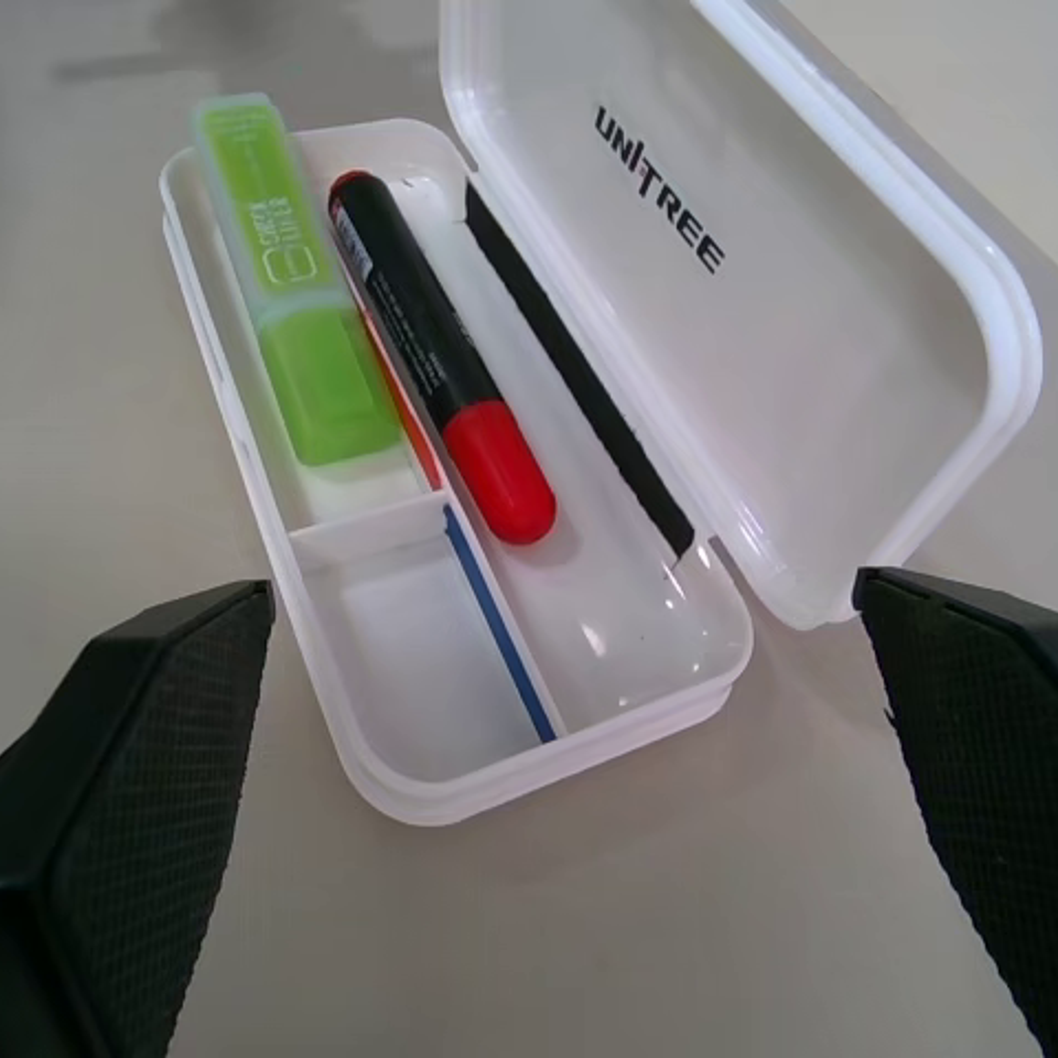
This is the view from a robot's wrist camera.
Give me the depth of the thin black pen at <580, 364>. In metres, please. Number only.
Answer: 0.226
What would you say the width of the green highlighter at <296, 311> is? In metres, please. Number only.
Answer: 0.027
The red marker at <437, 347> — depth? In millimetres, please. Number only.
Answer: 221
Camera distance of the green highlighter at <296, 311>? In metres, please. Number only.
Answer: 0.222
